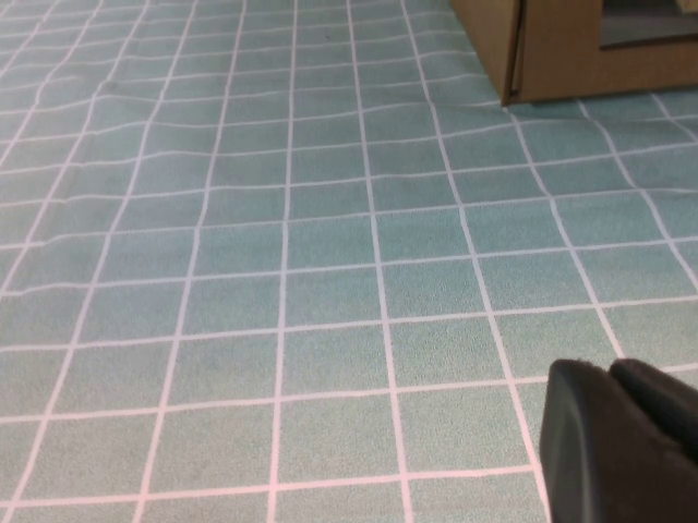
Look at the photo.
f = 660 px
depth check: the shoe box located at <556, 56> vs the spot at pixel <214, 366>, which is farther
the shoe box located at <556, 56>
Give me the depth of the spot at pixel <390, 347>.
28.9 cm
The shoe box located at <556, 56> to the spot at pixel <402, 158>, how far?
11.2 cm
